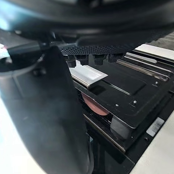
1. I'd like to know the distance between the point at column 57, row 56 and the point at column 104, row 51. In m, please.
Close to 0.036 m.
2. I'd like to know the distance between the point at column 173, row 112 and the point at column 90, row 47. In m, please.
Close to 0.287 m.
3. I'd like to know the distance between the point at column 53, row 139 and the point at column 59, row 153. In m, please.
Close to 0.010 m.
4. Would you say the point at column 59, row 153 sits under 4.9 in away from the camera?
Yes
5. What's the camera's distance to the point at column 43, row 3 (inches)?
I'd say 1.5 in.
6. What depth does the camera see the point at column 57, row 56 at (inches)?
Close to 2.2 in.
